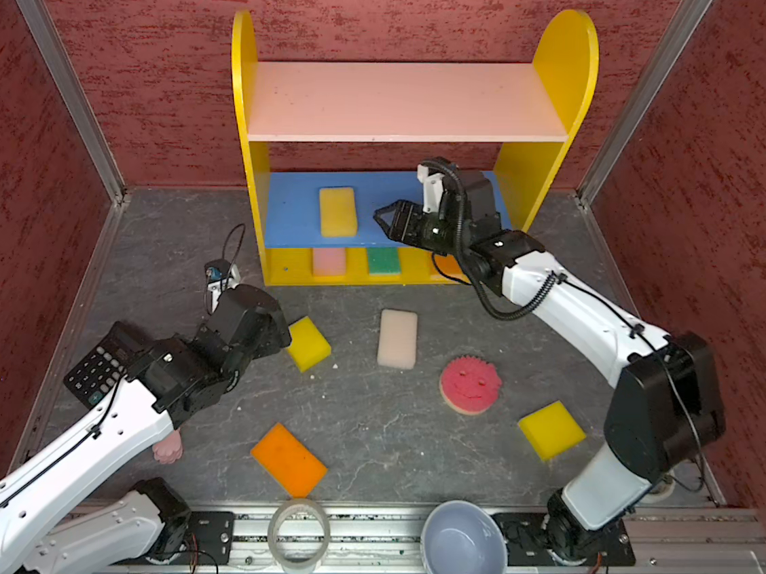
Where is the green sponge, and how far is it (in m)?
(380, 261), 1.063 m
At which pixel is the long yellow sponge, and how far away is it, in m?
(337, 204), 0.988 m
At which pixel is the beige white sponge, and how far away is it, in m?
(396, 347), 0.942 m
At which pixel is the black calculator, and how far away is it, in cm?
(119, 338), 94.6 cm
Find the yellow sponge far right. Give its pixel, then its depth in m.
(552, 429), 0.855 m
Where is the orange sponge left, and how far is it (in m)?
(278, 449), 0.824 m
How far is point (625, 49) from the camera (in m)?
0.987
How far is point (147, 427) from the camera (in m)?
0.478
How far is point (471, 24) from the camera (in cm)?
93.4
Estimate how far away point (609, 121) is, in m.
1.118
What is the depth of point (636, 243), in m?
1.086
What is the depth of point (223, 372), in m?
0.548
